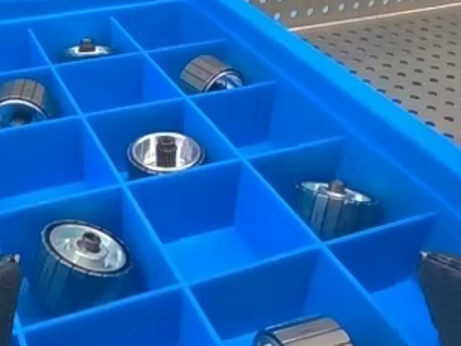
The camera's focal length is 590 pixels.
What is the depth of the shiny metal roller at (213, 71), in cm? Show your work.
True size ≈ 3.2 cm
Edges: (180, 76), (236, 69)
Size in pixels = √((236 - 180)² + (76 - 69)²) = 56 px
Depth = focal length × true size / size in pixels = 590 × 3.2 / 56 = 33.7 cm
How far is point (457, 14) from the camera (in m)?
0.498
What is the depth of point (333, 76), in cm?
27.3
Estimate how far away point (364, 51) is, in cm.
44.2
